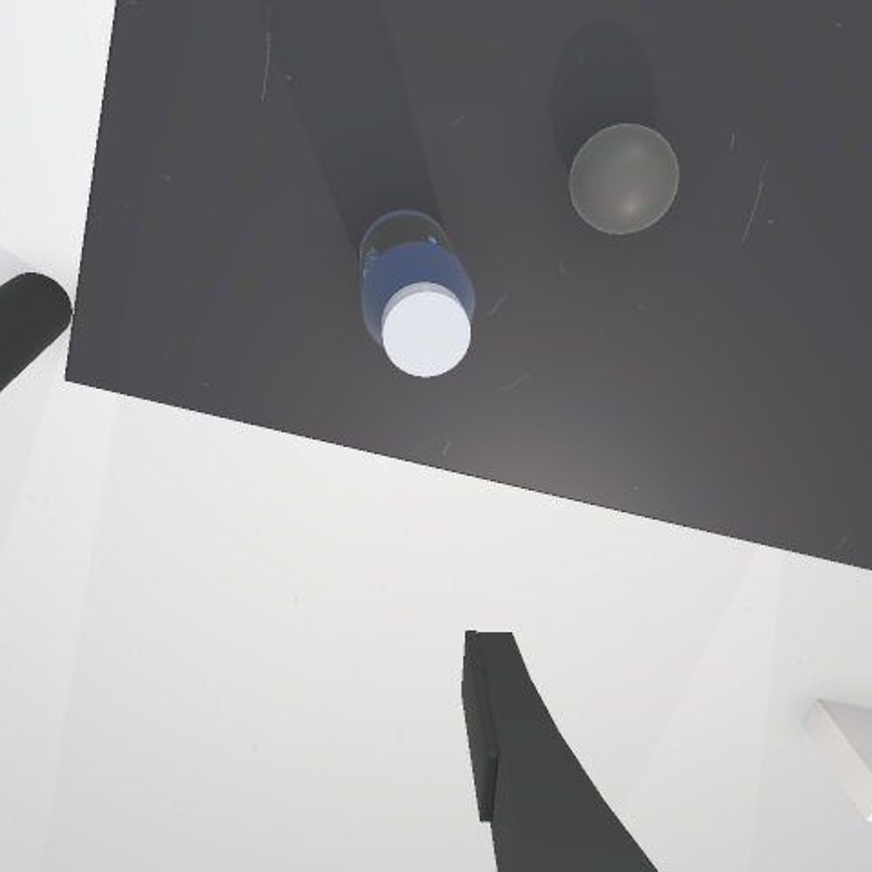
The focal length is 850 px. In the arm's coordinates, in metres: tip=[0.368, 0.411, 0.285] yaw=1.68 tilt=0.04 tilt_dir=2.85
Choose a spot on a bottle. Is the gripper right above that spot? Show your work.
Bottle: at (415, 293)
Where the gripper would land: (298, 250)
Offset right in the image ≈ 0.046 m
Offset up in the image ≈ 0.012 m (as if seen from straight overhead; perspective puts the point's pixel below the landing spot)
Image right, in the arm's axes = (cos(yaw), sin(yaw)) = (cos(1.68), sin(1.68)) = (-0.109, 0.994)
Image up, in the arm's axes = (-sin(yaw), cos(yaw)) = (-0.994, -0.109)
Move = offset right × image right + offset up × image up = 0.046 × (-0.109, 0.994) + 0.012 × (-0.994, -0.109) = (-0.017, 0.044) m
Goal = tip + move = (0.368, 0.411) + (-0.017, 0.044) = (0.351, 0.455) m
Distance to move = √((-0.017)² + 0.044²) = 0.047 m
Lined up (within 0.02 m)? 0.047 ≥ 0.02, so no
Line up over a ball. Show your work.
Ball: at (624, 178)
Where the gripper would land: (298, 250)
Offset right in the image ≈ 0.137 m
Offset up in the image ≈ 0.040 m
Image right, in the arm's axes = (cos(yaw), sin(yaw)) = (cos(1.68), sin(1.68)) = (-0.109, 0.994)
Image up, in the arm's axes = (-sin(yaw), cos(yaw)) = (-0.994, -0.109)
Move = offset right × image right + offset up × image up = 0.137 × (-0.109, 0.994) + 0.040 × (-0.994, -0.109) = (-0.055, 0.132) m
Goal = tip + move = (0.368, 0.411) + (-0.055, 0.132) = (0.313, 0.543) m
Distance to move = √((-0.055)² + 0.132²) = 0.143 m
Lined up to begin with (within 0.02 m)? 0.143 ≥ 0.02, so no
